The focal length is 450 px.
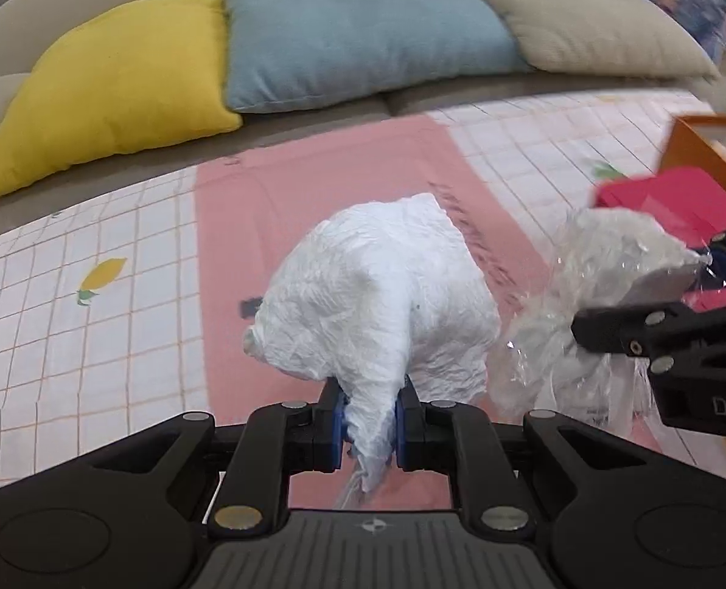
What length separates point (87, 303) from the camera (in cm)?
38.1

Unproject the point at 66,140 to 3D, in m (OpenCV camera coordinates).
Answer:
(-0.394, -0.200, 0.482)

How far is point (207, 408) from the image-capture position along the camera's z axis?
12.16 inches

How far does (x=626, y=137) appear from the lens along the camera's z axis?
1.594 ft

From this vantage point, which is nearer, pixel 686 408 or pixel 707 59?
pixel 686 408

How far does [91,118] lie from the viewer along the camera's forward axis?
0.479 meters

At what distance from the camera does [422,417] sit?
0.109m

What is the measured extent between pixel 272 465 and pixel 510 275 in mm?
322

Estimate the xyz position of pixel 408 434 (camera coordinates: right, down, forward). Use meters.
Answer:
(0.010, 0.033, 0.102)

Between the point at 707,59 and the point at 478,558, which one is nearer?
the point at 478,558

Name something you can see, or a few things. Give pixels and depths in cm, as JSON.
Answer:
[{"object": "crumpled white paper towel", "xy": [377, 290], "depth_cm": 14.0}, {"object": "lemon-print cloth", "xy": [36, 310], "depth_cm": 38.0}, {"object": "pink mat", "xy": [346, 188], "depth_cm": 44.7}]

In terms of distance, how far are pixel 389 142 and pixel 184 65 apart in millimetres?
290

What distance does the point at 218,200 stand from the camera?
0.451m

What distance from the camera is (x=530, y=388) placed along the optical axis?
154 mm

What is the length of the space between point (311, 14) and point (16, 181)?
19.18 inches

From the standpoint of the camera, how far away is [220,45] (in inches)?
21.61

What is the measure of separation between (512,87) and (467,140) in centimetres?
19.5

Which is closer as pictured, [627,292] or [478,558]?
[478,558]
